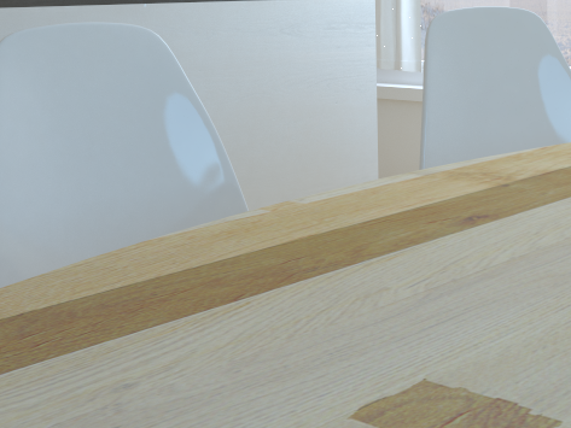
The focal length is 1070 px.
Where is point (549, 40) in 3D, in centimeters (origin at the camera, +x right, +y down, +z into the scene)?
(50, -32, 195)

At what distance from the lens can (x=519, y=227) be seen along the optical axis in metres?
0.95

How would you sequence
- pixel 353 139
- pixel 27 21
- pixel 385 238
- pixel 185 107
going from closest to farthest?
1. pixel 385 238
2. pixel 185 107
3. pixel 27 21
4. pixel 353 139

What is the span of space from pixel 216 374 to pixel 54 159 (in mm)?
811

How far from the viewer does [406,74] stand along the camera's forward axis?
419cm

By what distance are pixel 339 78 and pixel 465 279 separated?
201cm

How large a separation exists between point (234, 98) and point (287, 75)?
179 mm

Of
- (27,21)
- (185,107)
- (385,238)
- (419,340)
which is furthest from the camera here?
(27,21)

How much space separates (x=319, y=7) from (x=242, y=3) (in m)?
0.26

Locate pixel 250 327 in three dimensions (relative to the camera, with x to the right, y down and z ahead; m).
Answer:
(-0.02, 0.07, 0.71)

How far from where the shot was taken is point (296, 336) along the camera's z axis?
684 millimetres

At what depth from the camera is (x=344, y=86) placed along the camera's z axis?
110 inches

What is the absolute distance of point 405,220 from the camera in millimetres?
994

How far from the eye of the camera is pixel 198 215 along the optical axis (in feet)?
4.95

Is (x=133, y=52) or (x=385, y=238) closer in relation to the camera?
(x=385, y=238)

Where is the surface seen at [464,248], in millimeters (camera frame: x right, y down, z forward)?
(147, 29, 879)

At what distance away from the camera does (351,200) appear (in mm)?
1090

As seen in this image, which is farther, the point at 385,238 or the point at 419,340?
the point at 385,238

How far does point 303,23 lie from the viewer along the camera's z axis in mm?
2650

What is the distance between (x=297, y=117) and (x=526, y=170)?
1.49m

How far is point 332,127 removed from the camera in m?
2.77

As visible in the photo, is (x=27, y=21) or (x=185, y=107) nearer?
(x=185, y=107)

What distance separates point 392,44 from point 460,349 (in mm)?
3477
